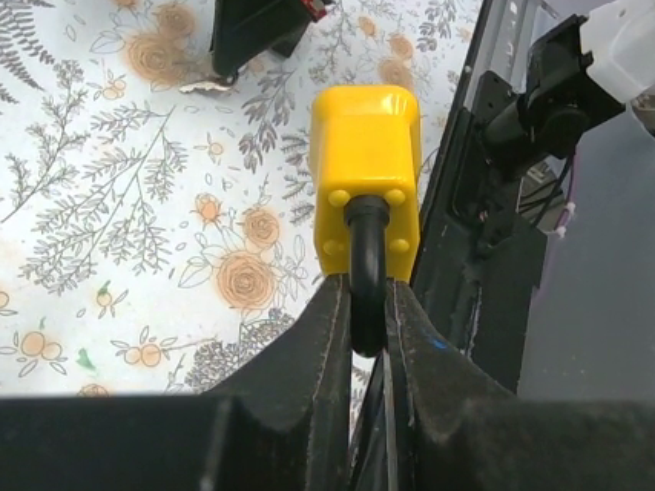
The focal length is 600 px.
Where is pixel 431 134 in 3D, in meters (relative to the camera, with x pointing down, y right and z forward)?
(-0.103, 0.097, 0.546)

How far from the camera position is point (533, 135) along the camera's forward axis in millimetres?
505

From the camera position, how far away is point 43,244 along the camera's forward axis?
1.154ft

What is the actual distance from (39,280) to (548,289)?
420 millimetres

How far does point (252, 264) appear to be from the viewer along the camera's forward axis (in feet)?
1.34

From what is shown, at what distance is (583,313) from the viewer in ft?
1.85

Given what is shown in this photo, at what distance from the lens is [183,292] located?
0.38 m

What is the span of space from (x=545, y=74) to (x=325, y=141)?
1.276 ft

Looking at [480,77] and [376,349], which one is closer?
[376,349]

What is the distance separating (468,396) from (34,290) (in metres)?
0.32

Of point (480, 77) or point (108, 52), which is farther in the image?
point (480, 77)

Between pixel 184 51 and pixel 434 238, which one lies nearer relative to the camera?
pixel 184 51

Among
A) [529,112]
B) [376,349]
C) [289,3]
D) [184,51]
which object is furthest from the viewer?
[529,112]

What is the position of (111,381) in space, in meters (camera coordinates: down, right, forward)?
(0.074, -0.118, 0.343)

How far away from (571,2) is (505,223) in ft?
1.23

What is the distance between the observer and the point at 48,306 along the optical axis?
0.34m

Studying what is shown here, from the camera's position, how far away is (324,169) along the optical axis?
5.38 inches

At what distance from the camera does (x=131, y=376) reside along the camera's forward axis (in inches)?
13.73

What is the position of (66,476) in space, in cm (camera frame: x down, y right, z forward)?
(1.2, -1.3, 3.3)

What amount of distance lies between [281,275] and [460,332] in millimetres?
159

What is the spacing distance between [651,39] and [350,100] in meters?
0.36

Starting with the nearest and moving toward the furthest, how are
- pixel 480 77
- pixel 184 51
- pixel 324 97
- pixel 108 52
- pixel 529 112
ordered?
pixel 324 97 → pixel 108 52 → pixel 184 51 → pixel 529 112 → pixel 480 77

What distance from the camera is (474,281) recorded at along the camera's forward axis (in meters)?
0.51
